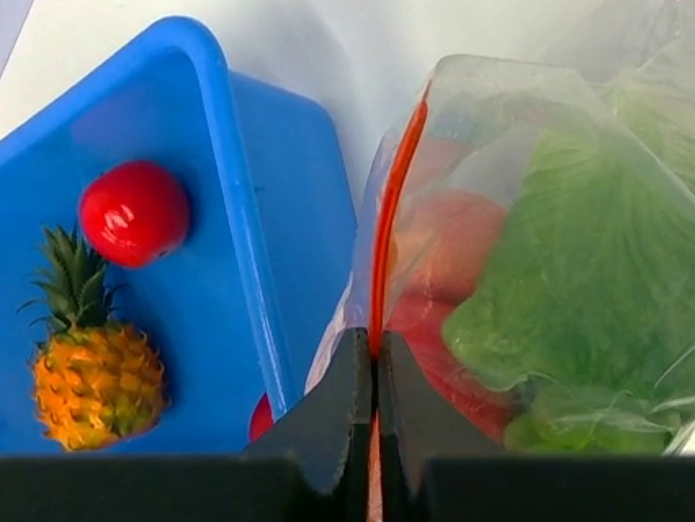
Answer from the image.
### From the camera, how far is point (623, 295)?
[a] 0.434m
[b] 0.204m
b

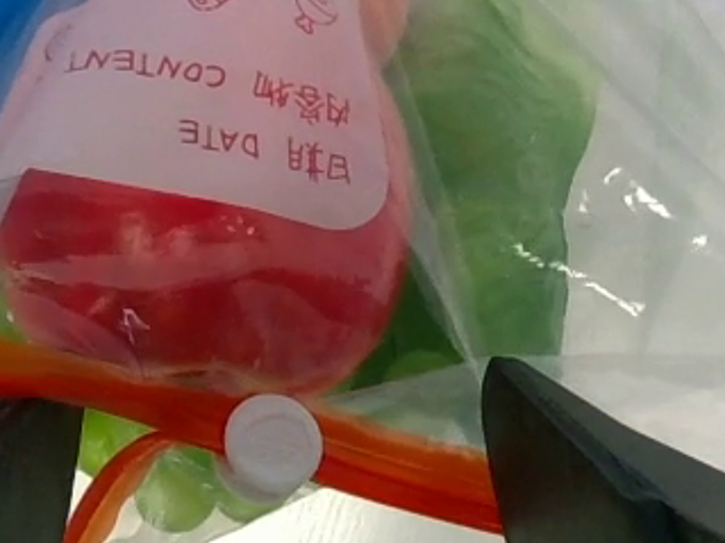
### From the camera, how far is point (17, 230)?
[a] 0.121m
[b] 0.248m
a

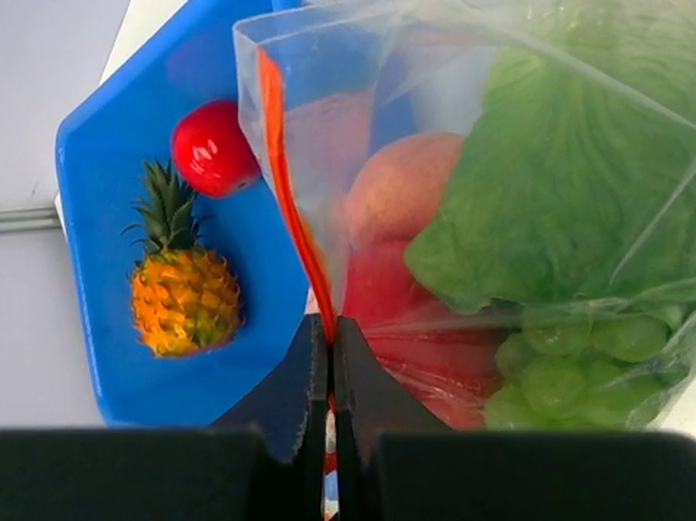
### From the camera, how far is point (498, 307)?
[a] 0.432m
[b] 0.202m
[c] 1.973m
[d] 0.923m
b

